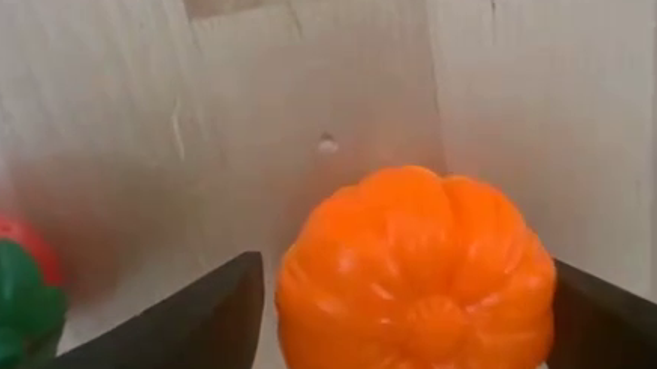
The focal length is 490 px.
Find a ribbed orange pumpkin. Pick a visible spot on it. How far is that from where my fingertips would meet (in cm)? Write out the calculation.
Where the fingertips would meet: pixel (402, 282), depth ≈ 10.9 cm
Ribbed orange pumpkin: pixel (413, 301), depth ≈ 8.5 cm
Ahead = object depth − fingertip depth = 8.5 − 10.9 = -2.4 cm
Right of the fingertips ≈ 0.0 cm
Down from the fingertips ≈ -0.1 cm
Straight-line distance = √(ahead² + right² + down²) = √((-2.4)² + 0.0² + (-0.1)²) = 2.4 cm
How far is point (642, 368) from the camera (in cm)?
7.3
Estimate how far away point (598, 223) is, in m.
0.116
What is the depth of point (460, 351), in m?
0.086
